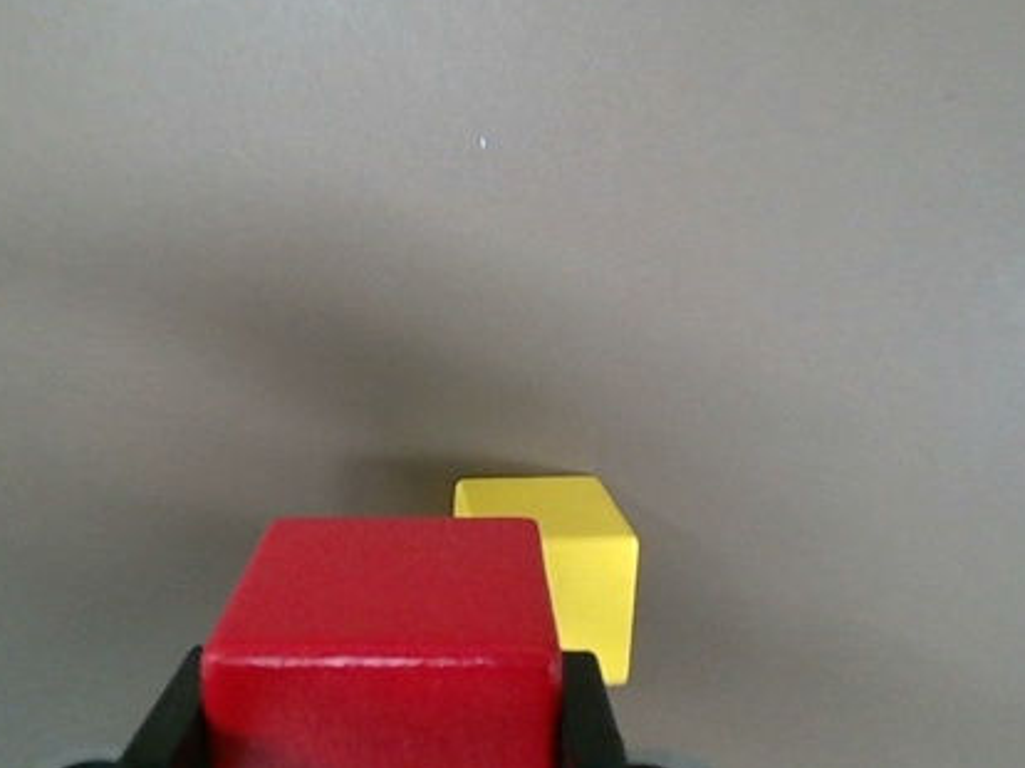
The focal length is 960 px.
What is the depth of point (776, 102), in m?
0.295
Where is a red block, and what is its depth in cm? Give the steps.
Position in the image: (380, 667)
Endpoints: (209, 719), (555, 719)
Size in pixels = 555 - 209 = 346 px
Physical size ≈ 5.0 cm
Depth = focal length * physical size / size in pixels = 960 * 5.0 / 346 = 13.9 cm
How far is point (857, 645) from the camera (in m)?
0.348
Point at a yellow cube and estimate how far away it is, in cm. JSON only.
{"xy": [588, 538], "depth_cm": 26.9}
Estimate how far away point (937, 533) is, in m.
0.339
